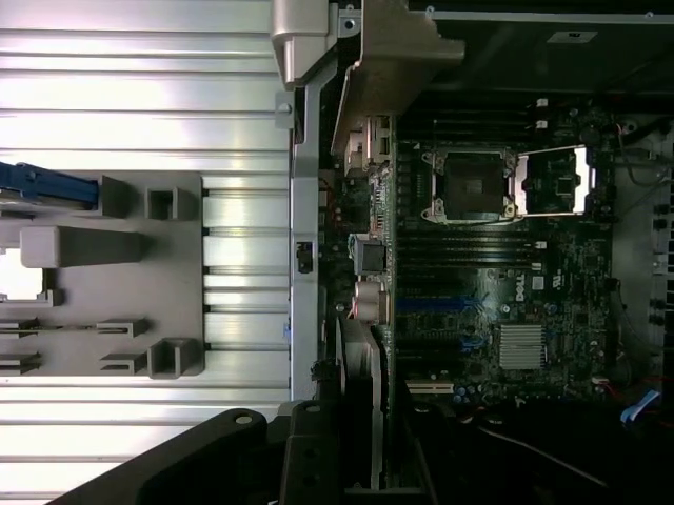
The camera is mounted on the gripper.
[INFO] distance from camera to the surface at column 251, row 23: 41.4cm
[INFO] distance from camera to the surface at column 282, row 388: 42.9cm
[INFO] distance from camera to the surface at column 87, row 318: 42.1cm
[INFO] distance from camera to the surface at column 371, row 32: 9.5cm
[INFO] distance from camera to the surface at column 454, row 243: 40.8cm
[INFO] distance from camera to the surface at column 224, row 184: 42.2cm
